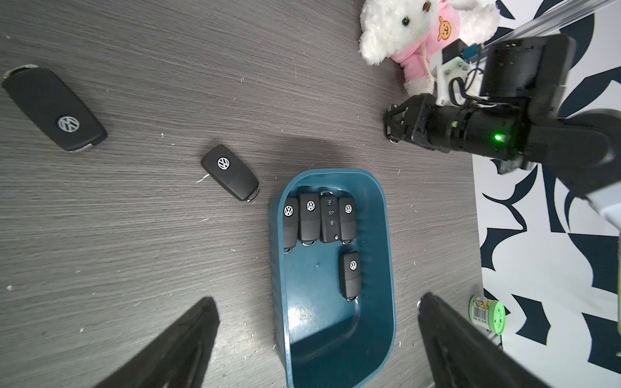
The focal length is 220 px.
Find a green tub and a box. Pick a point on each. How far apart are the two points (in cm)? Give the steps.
Green tub: at (487, 314), depth ≈ 51.9 cm
Box: at (316, 302), depth ≈ 30.5 cm
Gap in the image plane ≈ 43.2 cm
Depth gap = 51.9 - 30.5 = 21.4 cm
Total distance = sqrt(gap in the image plane^2 + depth gap^2) = sqrt(43.2^2 + 21.4^2) = 48.2 cm
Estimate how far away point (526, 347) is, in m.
0.590
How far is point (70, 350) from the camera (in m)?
0.182
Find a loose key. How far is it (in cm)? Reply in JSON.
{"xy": [230, 172], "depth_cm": 24.8}
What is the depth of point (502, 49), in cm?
22.1
